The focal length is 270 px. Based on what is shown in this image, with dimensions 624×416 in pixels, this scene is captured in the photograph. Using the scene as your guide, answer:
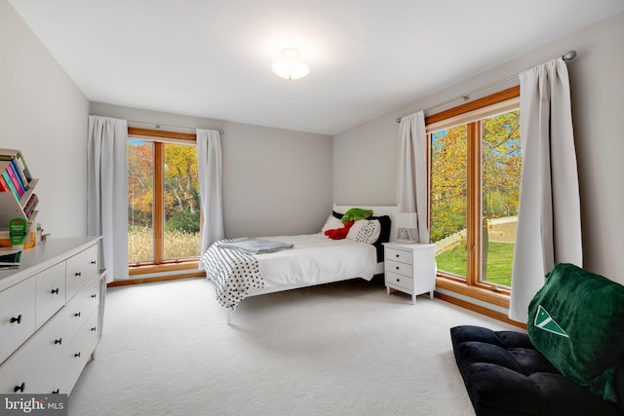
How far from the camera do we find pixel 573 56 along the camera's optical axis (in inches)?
84.0

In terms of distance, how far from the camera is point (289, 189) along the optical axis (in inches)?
195

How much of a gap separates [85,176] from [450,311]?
4640 millimetres

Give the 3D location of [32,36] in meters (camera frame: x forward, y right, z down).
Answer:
(2.13, -2.17, -1.34)

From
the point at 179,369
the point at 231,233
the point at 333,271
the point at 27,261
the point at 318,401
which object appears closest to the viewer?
the point at 27,261

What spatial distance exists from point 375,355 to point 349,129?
148 inches

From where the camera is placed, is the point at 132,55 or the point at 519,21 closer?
the point at 519,21

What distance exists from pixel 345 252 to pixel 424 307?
1041mm

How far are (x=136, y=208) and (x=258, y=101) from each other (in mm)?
2345

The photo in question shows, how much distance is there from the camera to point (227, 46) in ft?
7.63

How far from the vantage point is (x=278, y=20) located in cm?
201

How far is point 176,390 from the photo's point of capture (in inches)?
66.0

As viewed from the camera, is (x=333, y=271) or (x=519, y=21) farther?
(x=333, y=271)

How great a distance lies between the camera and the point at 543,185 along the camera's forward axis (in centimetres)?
223

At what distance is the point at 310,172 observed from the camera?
16.9 feet

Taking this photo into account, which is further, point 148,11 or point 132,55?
point 132,55

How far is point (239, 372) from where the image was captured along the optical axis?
1858 millimetres

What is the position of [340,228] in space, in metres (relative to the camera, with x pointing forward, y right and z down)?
(4.19, 0.44, 0.31)

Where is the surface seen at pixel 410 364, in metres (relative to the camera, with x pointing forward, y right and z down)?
(1.93, 0.70, 1.10)

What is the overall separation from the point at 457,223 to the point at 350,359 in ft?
6.90

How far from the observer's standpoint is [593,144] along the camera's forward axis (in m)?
2.09

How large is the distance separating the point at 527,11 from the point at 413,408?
270 centimetres

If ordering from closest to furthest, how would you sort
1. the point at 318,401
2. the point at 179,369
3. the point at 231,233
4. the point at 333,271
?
the point at 318,401
the point at 179,369
the point at 333,271
the point at 231,233
